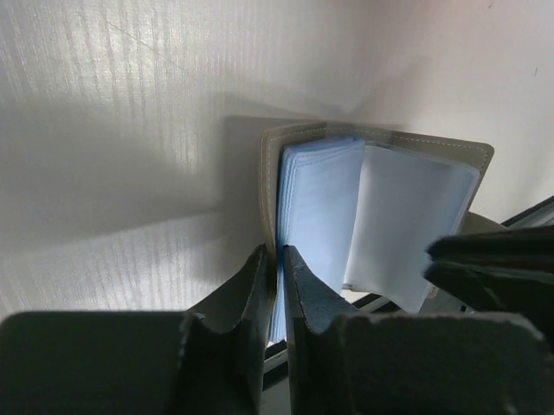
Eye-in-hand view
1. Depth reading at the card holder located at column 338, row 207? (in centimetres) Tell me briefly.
It's about 17.2 cm away.
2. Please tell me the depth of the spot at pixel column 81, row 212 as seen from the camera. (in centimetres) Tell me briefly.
It's 12.1 cm away.
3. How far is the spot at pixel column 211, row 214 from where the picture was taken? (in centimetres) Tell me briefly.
That's 15.4 cm.
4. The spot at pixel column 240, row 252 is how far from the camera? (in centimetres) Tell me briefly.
Looks like 17.4 cm.
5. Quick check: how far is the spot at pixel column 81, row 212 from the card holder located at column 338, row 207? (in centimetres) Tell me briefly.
The distance is about 11.3 cm.
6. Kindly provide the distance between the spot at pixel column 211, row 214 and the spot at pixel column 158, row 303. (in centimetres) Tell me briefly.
Estimated: 4.8 cm.
